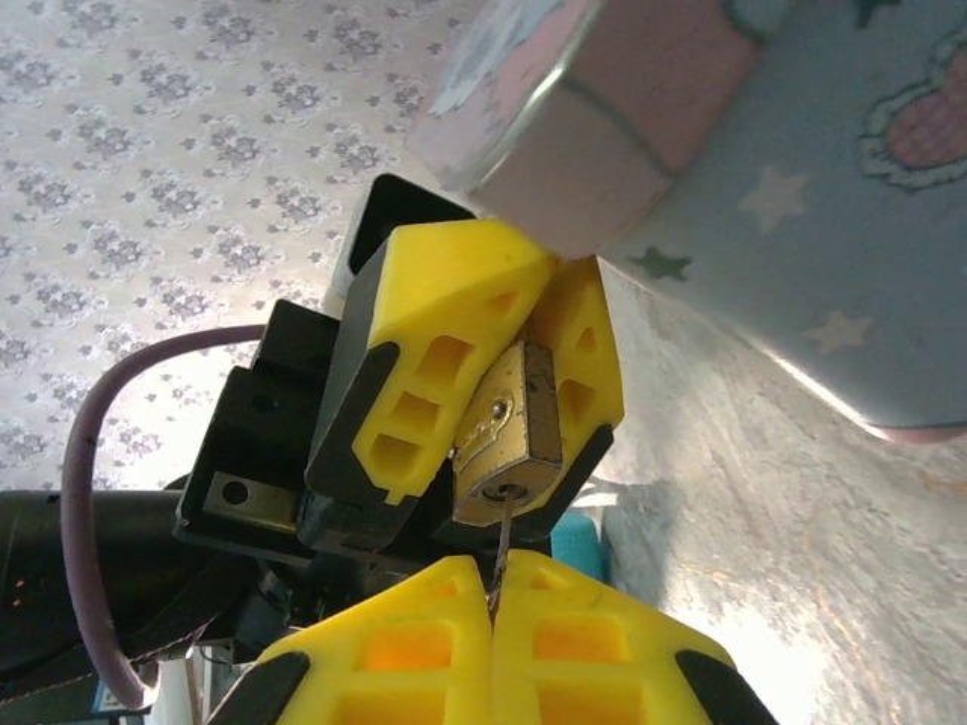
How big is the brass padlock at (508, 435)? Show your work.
Physical size ≈ 3.2 cm
Endpoints: (508, 348), (508, 517)
Size in the image = 517 - 348 = 169 px
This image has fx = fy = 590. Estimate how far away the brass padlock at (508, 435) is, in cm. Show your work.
Distance = focal length × physical size / size in the image = 590 × 3.2 / 169 = 11.2 cm
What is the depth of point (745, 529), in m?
0.216
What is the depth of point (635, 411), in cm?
31.1
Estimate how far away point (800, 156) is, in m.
0.063
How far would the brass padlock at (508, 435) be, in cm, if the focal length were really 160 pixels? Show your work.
Distance = focal length × physical size / size in the image = 160 × 3.2 / 169 = 3.0 cm
